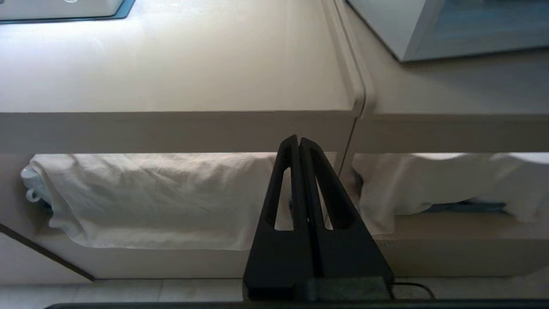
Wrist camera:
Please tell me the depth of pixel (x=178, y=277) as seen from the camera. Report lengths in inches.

41.8 inches

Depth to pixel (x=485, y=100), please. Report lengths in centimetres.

42.5 centimetres

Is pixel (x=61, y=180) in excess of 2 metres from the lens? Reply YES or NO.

NO

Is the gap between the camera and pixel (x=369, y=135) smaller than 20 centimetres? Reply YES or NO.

NO

